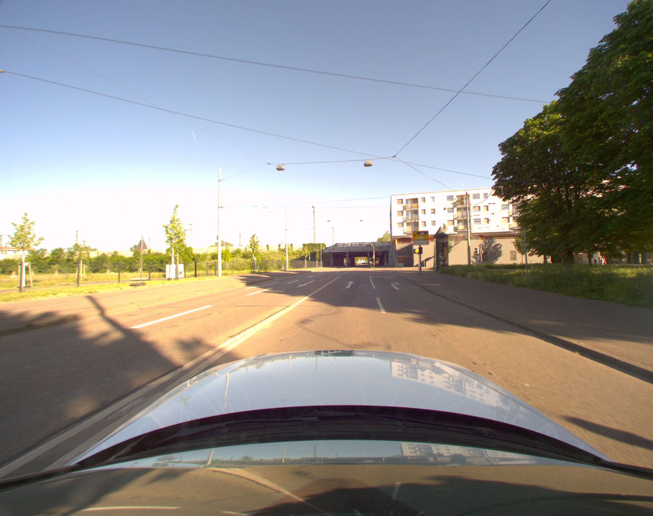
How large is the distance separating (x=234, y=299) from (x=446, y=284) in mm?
11627

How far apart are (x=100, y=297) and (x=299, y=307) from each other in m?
8.98

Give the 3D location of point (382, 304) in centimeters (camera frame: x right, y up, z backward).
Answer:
(173, -162, -831)

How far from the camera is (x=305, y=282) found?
18712 millimetres

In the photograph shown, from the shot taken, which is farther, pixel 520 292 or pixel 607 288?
pixel 520 292

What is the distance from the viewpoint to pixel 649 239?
617 inches

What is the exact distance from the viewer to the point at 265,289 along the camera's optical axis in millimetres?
14259

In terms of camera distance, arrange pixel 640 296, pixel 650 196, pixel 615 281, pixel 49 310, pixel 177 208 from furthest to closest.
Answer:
pixel 177 208
pixel 650 196
pixel 615 281
pixel 49 310
pixel 640 296

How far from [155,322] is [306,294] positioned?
5947 mm

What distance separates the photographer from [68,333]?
5497 mm

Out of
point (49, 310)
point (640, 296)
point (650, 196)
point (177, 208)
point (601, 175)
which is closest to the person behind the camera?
point (640, 296)

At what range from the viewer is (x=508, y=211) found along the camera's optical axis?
53.6 m

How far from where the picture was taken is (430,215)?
57.2 metres

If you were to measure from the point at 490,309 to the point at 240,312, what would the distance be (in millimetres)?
7401

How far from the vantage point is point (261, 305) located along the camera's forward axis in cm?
855

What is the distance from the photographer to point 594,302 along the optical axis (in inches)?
299

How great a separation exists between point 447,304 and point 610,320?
12.3 ft

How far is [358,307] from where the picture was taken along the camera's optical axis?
781 centimetres

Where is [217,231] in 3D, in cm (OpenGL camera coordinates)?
(-1043, 230, -2250)

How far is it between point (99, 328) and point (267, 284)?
12768mm

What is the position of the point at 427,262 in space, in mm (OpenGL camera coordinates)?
(21757, -1308, -54916)

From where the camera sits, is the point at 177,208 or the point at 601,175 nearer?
the point at 601,175

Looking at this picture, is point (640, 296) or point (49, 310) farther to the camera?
point (49, 310)
